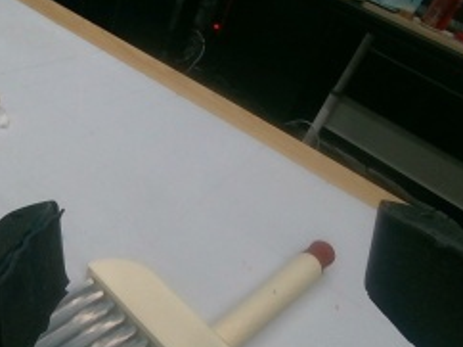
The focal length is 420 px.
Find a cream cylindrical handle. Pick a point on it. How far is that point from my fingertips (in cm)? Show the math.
Where the fingertips would meet: at (215, 236), depth: about 11.2 cm
Cream cylindrical handle: at (238, 324), depth: about 24.5 cm
Ahead = object depth - fingertip depth = 24.5 - 11.2 = 13.3 cm
Right of the fingertips: about 2.4 cm
Down from the fingertips: about 5.9 cm
Straight-line distance = sqrt(ahead^2 + right^2 + down^2) = sqrt(13.3^2 + 2.4^2 + 5.9^2) = 14.7 cm
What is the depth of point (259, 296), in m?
0.265
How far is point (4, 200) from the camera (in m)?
0.289
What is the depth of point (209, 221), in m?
0.338
